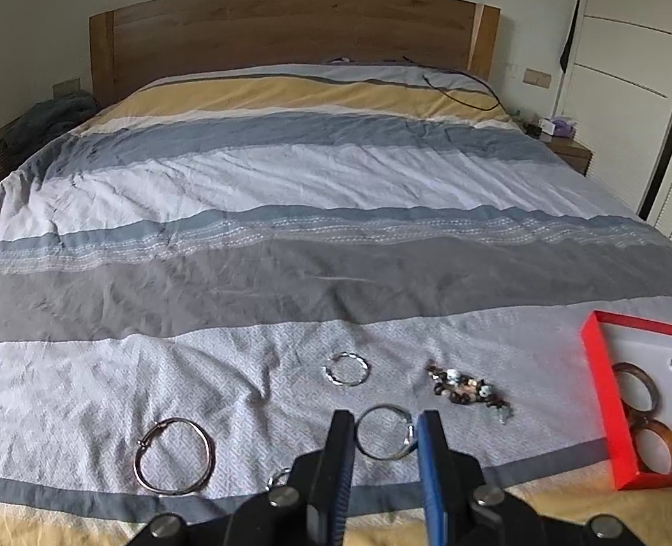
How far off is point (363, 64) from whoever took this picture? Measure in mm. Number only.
1460
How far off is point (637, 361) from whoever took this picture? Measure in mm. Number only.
356
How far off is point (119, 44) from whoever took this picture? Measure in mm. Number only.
1354
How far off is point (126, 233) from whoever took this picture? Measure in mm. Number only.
560
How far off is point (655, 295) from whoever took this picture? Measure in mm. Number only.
457
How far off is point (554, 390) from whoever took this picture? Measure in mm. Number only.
332
